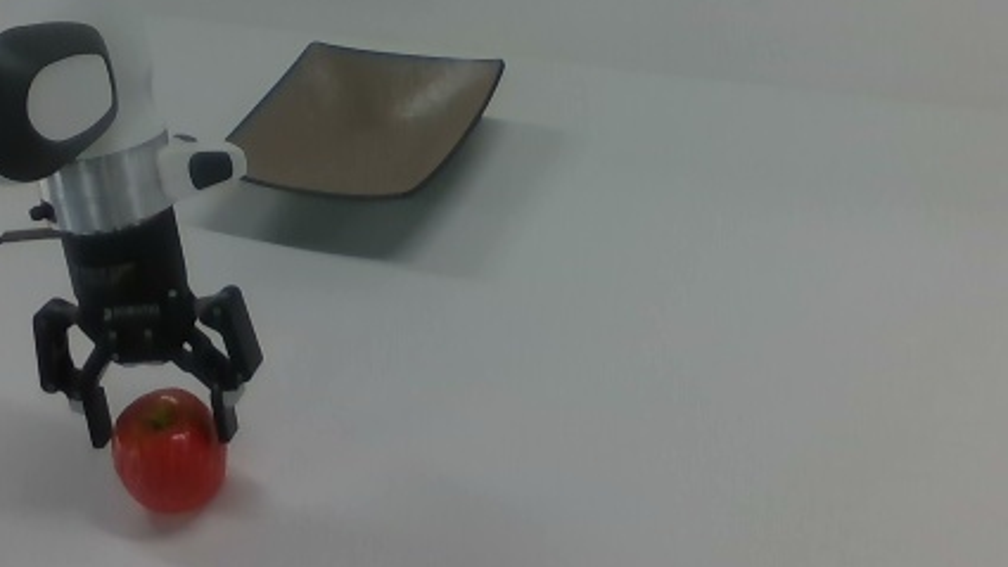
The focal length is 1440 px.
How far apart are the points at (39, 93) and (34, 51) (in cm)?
2.4
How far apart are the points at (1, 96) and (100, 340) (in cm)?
22.7
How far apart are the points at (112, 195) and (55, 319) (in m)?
0.126
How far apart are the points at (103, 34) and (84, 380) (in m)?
0.251
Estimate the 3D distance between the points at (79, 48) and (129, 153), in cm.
9.0
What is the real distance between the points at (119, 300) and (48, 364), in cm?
9.6
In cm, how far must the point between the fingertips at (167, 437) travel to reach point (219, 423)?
4.9
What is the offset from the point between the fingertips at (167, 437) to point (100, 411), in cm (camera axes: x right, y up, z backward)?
-4.6, 1.7, -0.4
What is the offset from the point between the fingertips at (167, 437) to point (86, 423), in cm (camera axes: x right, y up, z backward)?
-5.6, 0.9, -0.4
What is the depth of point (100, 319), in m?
0.952
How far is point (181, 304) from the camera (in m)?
0.937
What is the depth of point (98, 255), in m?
0.907
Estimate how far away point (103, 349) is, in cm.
95.2
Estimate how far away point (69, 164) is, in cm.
88.4
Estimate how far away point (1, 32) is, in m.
0.803
